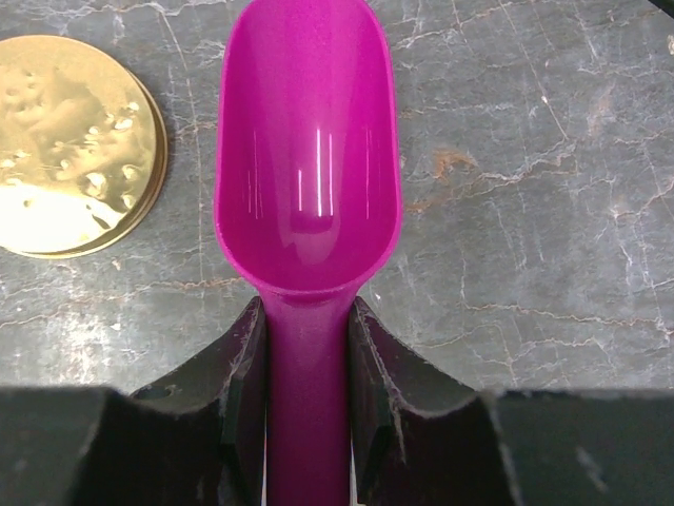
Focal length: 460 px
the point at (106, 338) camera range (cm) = 17
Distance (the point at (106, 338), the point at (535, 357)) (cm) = 18
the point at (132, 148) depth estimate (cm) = 17
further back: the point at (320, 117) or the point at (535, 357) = point at (535, 357)
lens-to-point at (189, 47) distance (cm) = 18
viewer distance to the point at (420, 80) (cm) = 20
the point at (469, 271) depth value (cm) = 20
